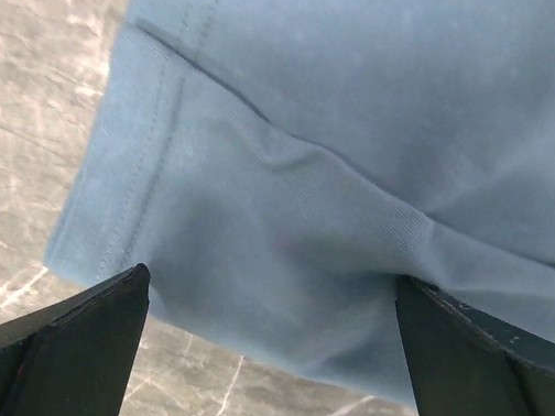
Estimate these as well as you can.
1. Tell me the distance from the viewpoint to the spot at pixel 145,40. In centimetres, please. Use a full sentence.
The distance from the camera to the spot at pixel 145,40 is 13.4 cm.
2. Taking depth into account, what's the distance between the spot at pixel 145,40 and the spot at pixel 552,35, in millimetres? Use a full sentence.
The 3D distance between the spot at pixel 145,40 and the spot at pixel 552,35 comes to 117 mm.
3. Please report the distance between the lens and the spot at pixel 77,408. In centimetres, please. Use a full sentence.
The camera sees the spot at pixel 77,408 at a depth of 10.0 cm.
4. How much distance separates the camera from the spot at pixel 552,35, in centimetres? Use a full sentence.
From where the picture was taken, the spot at pixel 552,35 is about 11.8 cm away.
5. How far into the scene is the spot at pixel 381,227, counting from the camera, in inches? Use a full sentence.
From the viewpoint of this photo, the spot at pixel 381,227 is 5.7 in away.
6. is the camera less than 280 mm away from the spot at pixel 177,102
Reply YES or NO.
YES
